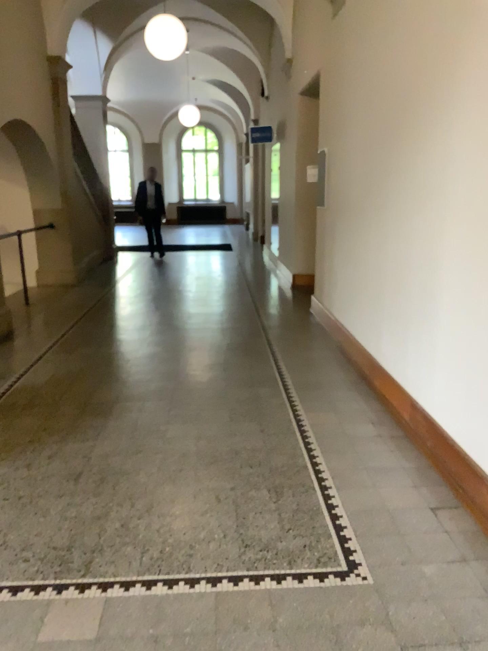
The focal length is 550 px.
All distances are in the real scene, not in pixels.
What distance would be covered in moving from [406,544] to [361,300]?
7.31 ft

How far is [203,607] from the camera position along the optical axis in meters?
1.94

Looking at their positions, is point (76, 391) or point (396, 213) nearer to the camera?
point (396, 213)

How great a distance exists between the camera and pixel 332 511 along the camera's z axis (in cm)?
250

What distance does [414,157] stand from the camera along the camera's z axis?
3.04 metres

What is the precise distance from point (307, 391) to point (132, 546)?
6.51ft

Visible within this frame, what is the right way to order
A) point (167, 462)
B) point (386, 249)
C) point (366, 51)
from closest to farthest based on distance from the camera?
point (167, 462)
point (386, 249)
point (366, 51)

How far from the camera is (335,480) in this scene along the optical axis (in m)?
2.76

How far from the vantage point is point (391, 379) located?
356 cm

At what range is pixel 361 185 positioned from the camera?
4.14 m

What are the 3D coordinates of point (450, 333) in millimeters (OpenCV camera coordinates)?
(1001, 72, 2648)

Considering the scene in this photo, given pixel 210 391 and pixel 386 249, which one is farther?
pixel 210 391

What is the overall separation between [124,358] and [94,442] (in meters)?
1.62

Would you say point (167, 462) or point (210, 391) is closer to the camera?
point (167, 462)

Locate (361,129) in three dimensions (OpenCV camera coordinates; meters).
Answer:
(0.88, -1.41, 4.09)

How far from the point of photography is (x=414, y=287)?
10.0 ft

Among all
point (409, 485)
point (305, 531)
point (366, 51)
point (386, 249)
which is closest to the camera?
point (305, 531)

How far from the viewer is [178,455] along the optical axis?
120 inches

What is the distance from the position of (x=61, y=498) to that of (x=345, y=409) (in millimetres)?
1875

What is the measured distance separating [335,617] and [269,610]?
229 mm

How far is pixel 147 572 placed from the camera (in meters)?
2.12

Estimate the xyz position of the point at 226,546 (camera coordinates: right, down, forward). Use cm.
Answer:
(-7, 94, 226)

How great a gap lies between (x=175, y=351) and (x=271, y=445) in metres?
2.03
